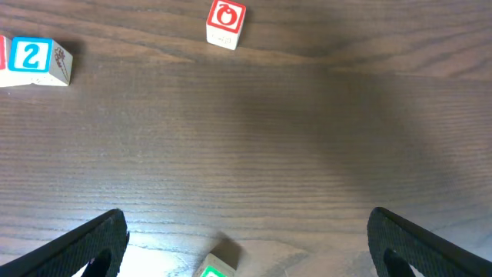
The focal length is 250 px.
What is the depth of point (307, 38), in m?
0.261
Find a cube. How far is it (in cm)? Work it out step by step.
Location: (226, 15)
Opposite edges: (208, 18), (241, 28)
Size in the image = √((241 − 208)² + (28 − 18)²) = 34 px
Real size ≈ 3.0 cm
Distance from the camera = focal length × real size ÷ size in the image = 250 × 3.0 ÷ 34 = 22.1 cm
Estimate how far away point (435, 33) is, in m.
0.281
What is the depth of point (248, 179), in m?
0.232
